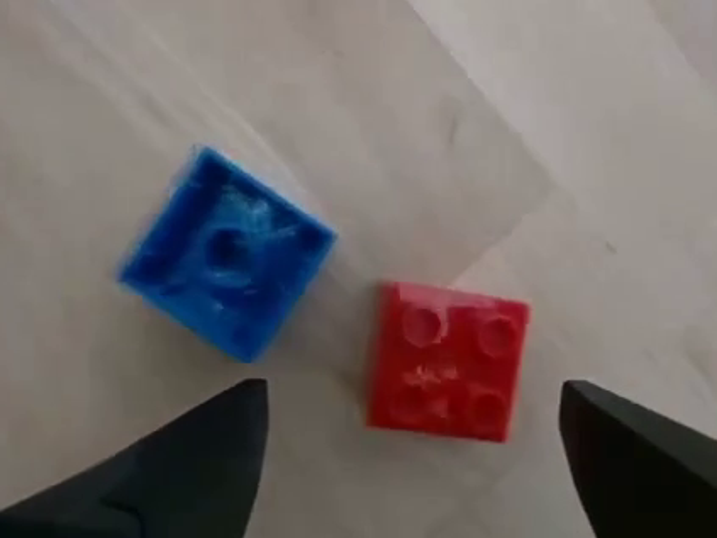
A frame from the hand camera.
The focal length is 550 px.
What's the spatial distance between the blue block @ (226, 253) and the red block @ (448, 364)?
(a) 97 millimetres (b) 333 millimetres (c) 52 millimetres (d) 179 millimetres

(c)

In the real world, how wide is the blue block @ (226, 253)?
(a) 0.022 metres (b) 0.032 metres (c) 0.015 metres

(b)

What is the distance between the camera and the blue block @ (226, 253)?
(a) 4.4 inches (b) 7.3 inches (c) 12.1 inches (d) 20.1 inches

(a)

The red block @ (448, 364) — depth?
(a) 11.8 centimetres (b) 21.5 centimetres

(a)

